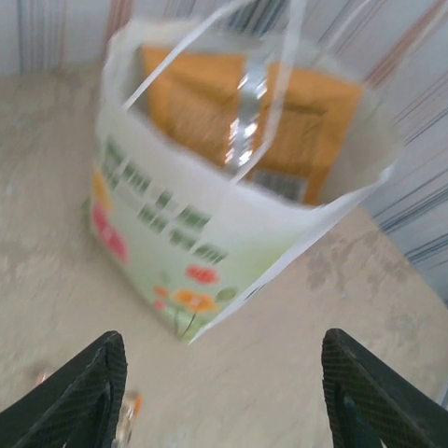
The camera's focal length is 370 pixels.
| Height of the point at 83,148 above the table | 0 inches |
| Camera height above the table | 16 inches |
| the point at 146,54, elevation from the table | 9 inches |
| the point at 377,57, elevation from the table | 6 inches |
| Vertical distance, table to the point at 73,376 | 12 inches |
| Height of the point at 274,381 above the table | 0 inches |
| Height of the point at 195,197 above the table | 9 inches |
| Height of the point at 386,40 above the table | 7 inches |
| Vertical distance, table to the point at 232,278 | 6 inches |
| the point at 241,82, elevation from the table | 10 inches |
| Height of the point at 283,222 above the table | 10 inches |
